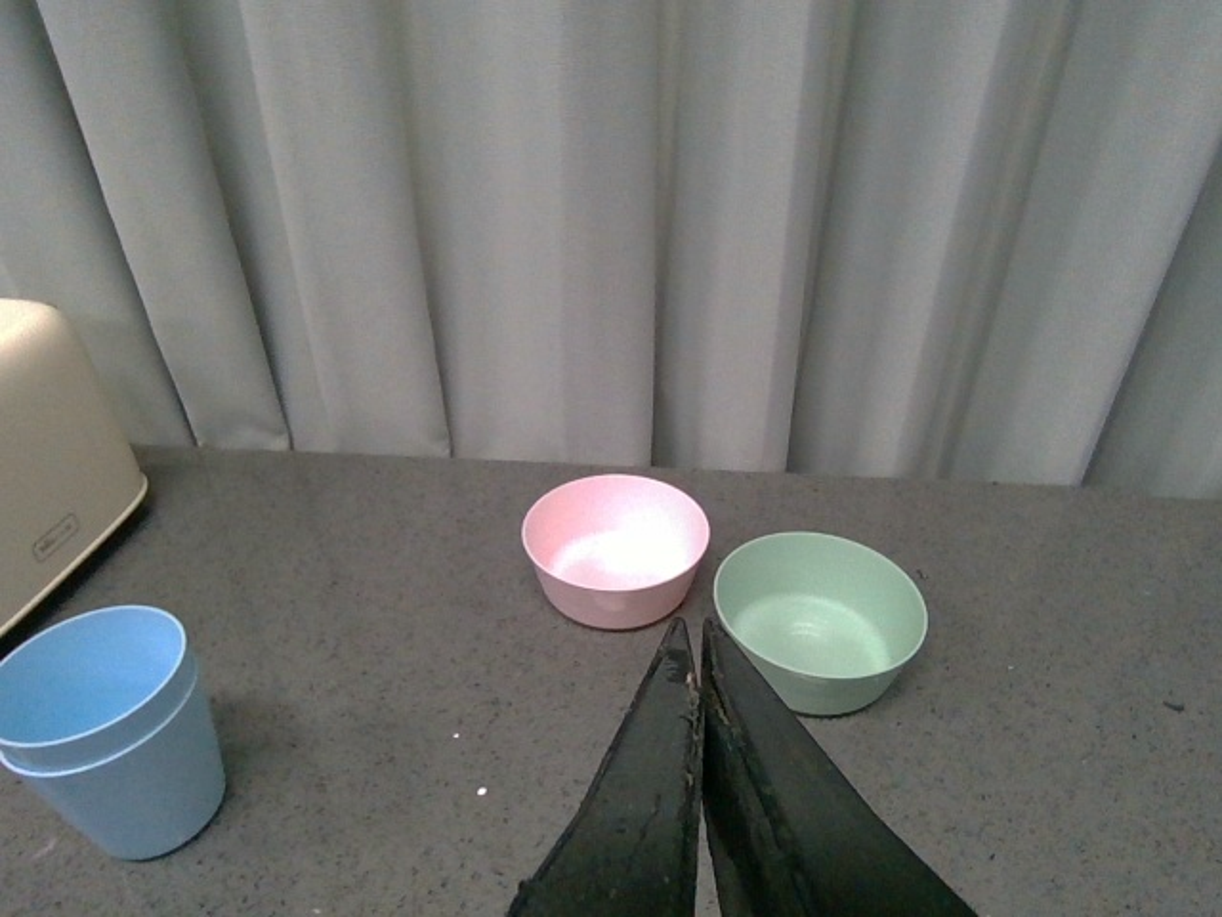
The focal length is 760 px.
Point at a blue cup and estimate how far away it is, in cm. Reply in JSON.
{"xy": [107, 734], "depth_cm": 29.5}
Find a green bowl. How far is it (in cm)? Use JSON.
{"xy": [829, 619], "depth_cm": 47.7}
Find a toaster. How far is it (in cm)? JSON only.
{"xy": [73, 482], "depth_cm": 50.3}
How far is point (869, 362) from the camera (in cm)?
60.8
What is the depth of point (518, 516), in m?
0.58
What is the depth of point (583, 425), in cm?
62.4
